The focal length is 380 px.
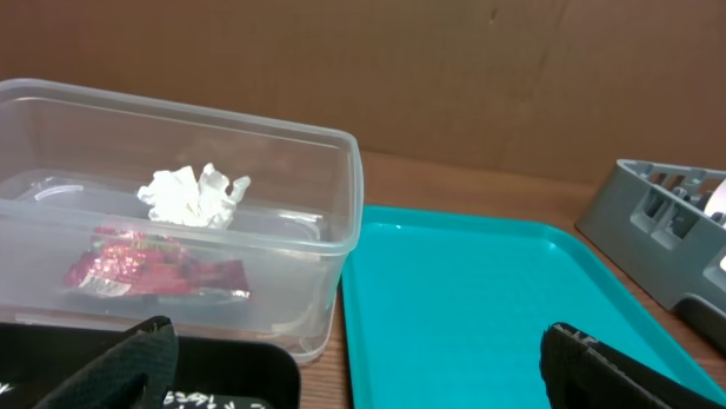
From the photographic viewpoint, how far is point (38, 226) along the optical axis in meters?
0.217

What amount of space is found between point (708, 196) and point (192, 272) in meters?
0.659

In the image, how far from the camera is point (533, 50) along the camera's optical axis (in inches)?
21.89

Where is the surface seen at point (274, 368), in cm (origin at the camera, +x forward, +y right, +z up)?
(22.4, -5.2, -9.6)

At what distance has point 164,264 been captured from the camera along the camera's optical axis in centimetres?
24.2

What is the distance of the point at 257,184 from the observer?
1.309 ft

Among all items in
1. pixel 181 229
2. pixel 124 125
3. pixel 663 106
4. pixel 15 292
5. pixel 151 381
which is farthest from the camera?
pixel 663 106

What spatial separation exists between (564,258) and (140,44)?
622mm

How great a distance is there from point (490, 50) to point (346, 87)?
216 millimetres

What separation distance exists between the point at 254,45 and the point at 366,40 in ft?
0.515

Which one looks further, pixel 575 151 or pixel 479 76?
pixel 575 151

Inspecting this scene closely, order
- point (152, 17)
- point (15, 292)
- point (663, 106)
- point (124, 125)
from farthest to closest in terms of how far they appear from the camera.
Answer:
1. point (663, 106)
2. point (152, 17)
3. point (124, 125)
4. point (15, 292)

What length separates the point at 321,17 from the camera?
1.699 ft

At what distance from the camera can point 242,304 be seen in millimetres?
264

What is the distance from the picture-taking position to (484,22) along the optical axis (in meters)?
0.533

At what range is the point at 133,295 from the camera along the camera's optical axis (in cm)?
26.2

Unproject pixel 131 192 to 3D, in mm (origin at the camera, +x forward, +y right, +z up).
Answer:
(388, -238, 12)

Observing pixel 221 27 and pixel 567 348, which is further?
pixel 221 27

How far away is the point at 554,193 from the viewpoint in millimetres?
615

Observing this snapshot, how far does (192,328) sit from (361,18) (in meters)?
0.442

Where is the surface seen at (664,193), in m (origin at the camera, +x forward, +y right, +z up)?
(0.411, 0.326, 0.011)

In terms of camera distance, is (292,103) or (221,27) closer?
(221,27)

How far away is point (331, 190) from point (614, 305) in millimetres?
316
